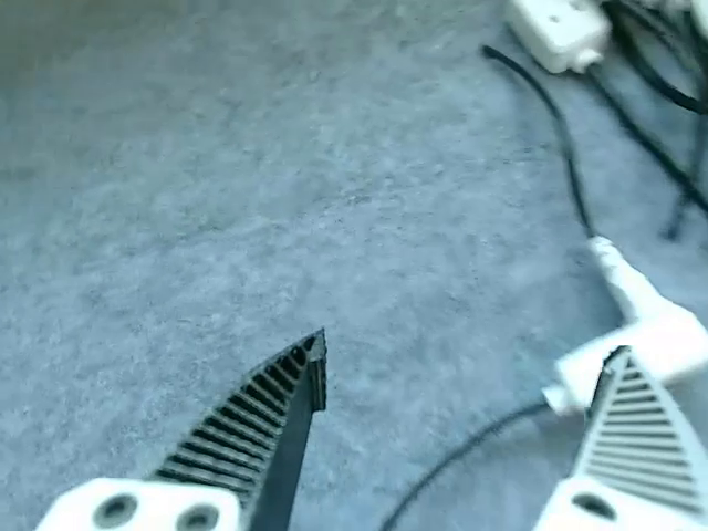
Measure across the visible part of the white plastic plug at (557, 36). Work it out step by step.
Actual span ≈ 4.0 cm
Opposite edges: (517, 36), (608, 36)
Span in pixels = 608 − 517 = 91 px
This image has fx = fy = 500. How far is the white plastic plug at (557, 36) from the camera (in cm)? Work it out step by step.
Distance = focal length × actual span / span in pixels = 500 × 4.0 / 91 = 22.0 cm
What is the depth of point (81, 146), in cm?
30.6
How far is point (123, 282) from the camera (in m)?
0.269
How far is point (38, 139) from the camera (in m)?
0.319
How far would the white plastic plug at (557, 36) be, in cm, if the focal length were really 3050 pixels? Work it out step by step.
Distance = focal length × actual span / span in pixels = 3050 × 4.0 / 91 = 134.1 cm
